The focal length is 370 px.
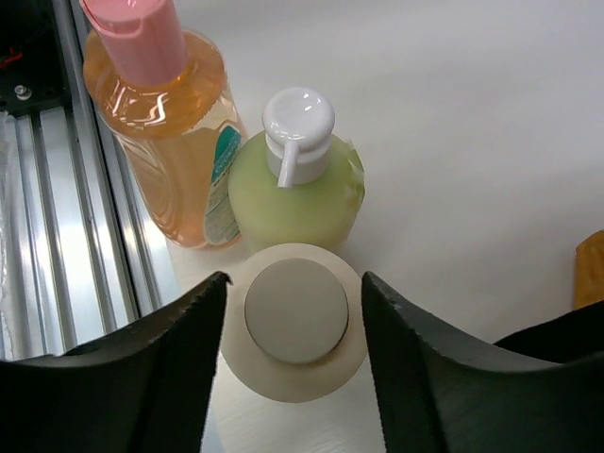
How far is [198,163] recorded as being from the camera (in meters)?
0.184

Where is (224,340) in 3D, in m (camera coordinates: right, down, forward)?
(-0.032, 0.046, 0.153)

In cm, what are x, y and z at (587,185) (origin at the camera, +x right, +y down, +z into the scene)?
(26.2, -4.1, 33.5)

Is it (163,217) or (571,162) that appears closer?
(163,217)

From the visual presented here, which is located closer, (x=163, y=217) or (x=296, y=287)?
(x=296, y=287)

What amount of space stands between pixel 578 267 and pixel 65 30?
538 millimetres

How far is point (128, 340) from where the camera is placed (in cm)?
8.3

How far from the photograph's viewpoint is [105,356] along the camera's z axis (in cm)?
7.1

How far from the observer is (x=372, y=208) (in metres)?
0.321

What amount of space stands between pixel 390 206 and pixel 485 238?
0.085 meters

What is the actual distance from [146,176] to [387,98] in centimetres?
25.9

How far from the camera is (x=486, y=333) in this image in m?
0.284

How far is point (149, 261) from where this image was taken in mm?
299

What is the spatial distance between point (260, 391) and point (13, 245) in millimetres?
275

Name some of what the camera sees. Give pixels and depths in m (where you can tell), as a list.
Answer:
- yellow-green bottle (295, 183)
- orange bottle (160, 142): 0.164 m
- cream bottle (295, 316): 0.136 m

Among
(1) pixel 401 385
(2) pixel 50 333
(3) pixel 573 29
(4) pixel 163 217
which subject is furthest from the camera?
(3) pixel 573 29

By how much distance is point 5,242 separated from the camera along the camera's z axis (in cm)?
30.1

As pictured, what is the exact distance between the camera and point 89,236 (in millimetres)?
305
